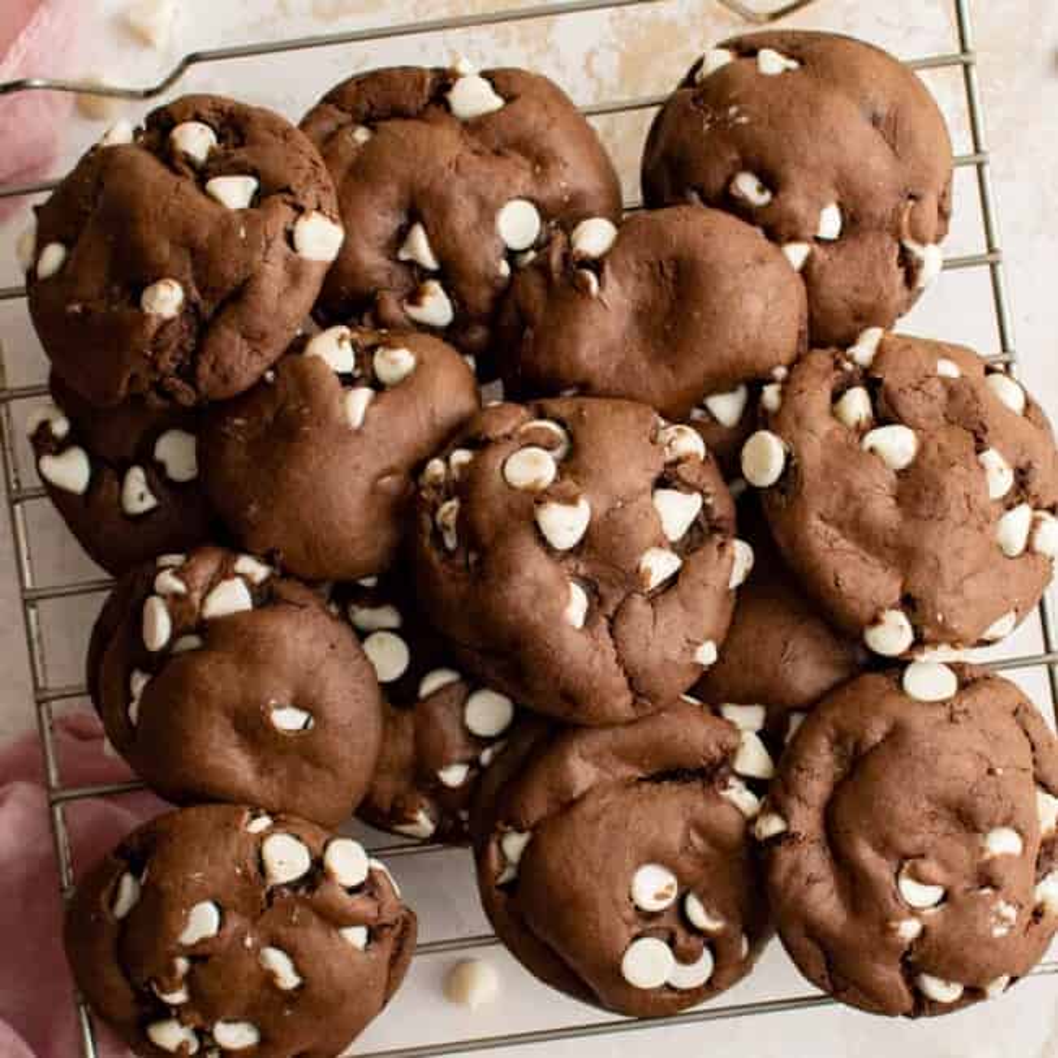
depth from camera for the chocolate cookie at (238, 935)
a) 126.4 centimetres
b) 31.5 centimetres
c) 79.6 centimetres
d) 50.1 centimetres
d)
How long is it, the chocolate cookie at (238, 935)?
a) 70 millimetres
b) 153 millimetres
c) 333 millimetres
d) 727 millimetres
a)
